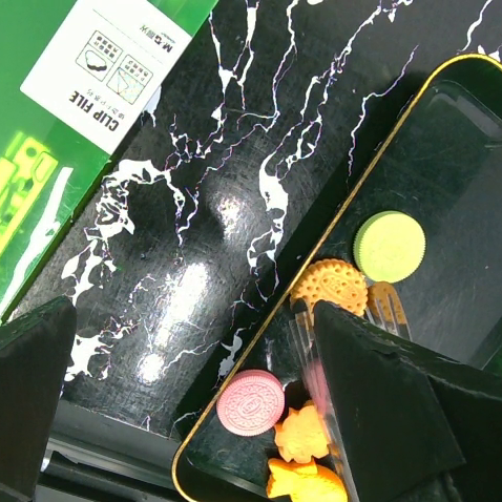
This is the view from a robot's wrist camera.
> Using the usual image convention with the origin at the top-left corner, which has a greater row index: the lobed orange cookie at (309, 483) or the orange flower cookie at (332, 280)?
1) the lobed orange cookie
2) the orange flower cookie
1
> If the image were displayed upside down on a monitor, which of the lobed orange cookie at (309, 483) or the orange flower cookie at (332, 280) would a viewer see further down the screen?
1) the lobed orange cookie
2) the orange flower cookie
2
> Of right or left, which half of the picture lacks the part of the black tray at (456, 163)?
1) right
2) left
2
